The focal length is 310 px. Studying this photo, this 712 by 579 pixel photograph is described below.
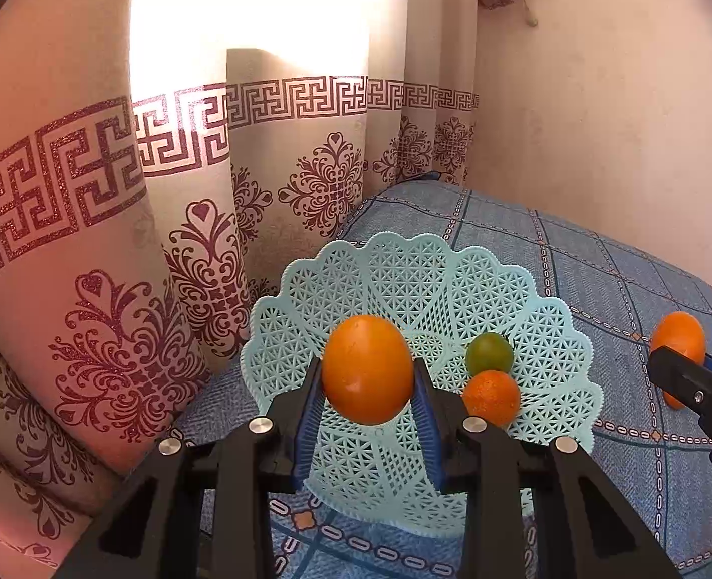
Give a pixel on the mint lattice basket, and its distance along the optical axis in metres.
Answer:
(394, 250), 0.248 metres

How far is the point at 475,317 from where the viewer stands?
235 mm

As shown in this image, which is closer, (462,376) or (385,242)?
(462,376)

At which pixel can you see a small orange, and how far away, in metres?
(492,397), 0.158 metres

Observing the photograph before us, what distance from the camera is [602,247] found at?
38.4 centimetres

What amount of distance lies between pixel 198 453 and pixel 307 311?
0.146 m

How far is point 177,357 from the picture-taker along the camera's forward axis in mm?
160

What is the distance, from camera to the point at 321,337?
0.698 feet

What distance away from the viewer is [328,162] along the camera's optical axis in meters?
0.344

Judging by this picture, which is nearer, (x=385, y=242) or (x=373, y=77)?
(x=385, y=242)

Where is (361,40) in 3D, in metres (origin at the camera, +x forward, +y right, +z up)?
(0.281, 0.004, 0.297)

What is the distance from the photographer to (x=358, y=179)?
0.402 metres

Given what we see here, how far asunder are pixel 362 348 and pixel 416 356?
122mm

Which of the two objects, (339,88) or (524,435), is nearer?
(524,435)

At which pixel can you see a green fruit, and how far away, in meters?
(489, 353), 0.188 meters

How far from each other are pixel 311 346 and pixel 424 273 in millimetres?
111

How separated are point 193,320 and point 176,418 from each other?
3.02 inches

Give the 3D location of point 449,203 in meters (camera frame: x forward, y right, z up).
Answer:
(0.441, 0.141, 0.130)

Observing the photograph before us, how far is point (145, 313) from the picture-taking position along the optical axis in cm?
13.1

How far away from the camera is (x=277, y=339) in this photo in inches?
7.18
